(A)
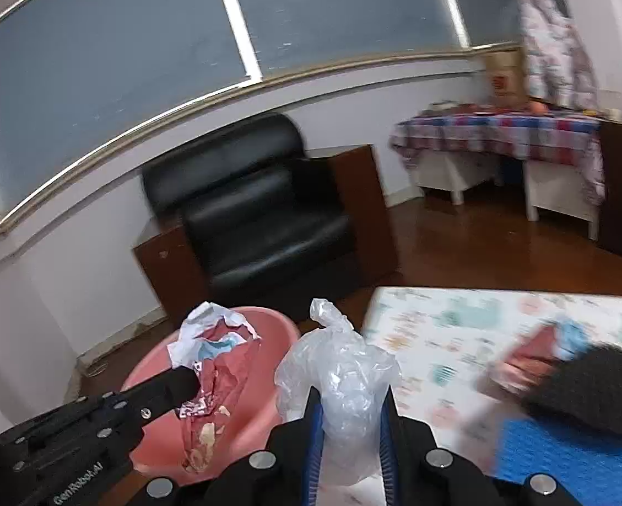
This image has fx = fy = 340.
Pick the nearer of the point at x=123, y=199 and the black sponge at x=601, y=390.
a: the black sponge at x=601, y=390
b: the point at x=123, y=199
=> a
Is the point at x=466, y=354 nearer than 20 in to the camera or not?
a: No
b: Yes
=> b
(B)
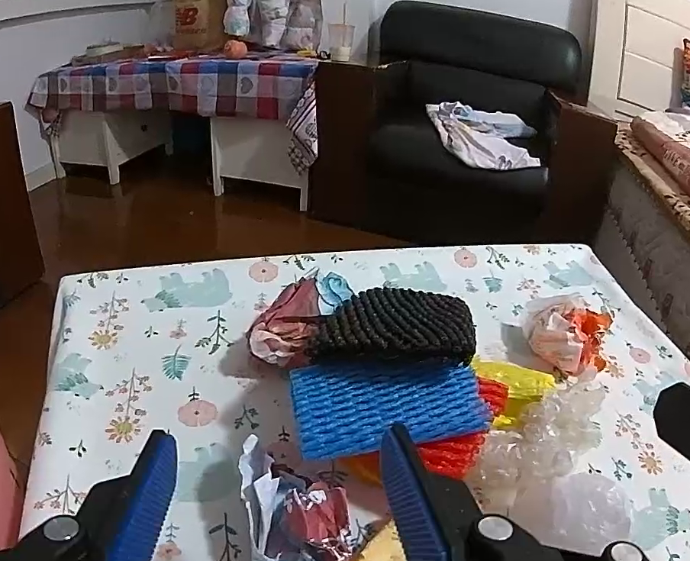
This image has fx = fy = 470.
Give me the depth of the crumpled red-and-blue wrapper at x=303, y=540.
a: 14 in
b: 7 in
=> b
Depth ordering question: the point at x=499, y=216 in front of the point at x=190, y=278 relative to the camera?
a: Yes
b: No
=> b
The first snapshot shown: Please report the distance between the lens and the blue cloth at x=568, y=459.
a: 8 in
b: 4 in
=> b
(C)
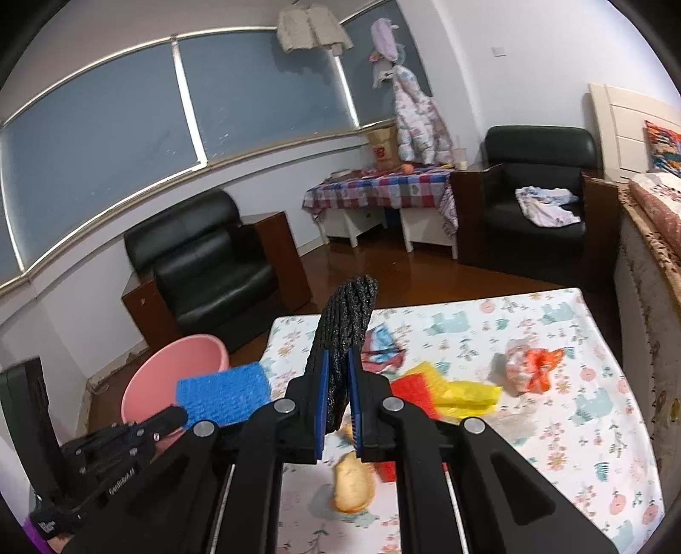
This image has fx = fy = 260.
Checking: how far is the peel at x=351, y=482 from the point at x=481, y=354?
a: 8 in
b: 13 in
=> a
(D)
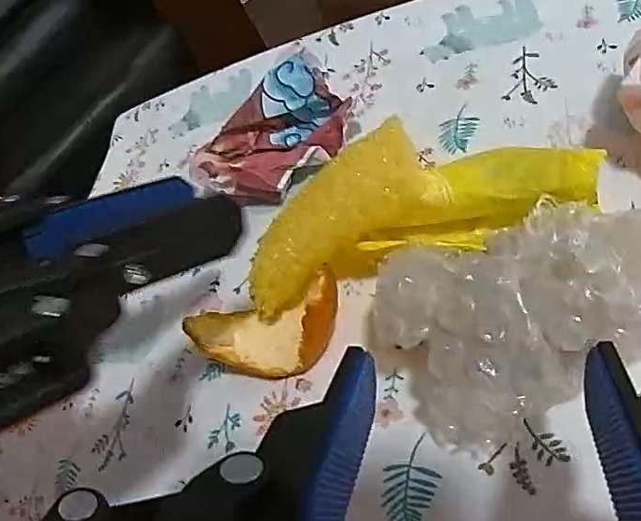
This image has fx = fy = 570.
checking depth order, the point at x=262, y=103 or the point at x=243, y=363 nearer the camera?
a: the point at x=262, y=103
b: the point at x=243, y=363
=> b
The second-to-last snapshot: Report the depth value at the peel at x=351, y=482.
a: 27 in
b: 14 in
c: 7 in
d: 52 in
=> c
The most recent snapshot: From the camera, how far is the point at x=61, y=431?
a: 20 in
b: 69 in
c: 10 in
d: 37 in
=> c
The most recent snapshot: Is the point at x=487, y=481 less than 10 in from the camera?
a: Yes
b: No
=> a
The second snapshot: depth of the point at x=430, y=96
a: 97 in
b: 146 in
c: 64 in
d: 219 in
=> c
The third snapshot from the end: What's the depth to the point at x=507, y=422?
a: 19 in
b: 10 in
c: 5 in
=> b
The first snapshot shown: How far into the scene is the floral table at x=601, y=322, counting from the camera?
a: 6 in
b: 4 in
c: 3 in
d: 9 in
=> d
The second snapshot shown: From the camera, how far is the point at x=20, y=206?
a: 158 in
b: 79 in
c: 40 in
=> c
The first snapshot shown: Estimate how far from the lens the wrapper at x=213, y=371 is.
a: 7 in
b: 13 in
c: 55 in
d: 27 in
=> a
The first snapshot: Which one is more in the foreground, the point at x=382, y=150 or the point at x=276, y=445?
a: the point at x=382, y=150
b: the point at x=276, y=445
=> b
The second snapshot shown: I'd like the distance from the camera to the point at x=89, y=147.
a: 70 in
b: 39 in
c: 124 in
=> a
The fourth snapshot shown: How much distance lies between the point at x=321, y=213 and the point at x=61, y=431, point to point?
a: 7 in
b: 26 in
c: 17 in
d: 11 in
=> a
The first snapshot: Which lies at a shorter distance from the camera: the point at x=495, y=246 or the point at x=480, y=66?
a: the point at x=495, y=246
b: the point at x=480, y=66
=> a
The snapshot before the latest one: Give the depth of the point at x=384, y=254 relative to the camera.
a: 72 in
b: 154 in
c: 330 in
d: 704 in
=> a
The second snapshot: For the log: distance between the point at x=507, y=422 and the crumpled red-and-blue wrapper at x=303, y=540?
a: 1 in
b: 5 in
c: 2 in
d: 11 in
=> b
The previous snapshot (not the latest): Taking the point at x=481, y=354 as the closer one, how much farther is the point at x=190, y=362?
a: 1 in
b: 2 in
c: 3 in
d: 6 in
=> d
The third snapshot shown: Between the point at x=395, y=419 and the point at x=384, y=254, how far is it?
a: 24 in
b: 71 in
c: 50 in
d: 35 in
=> b
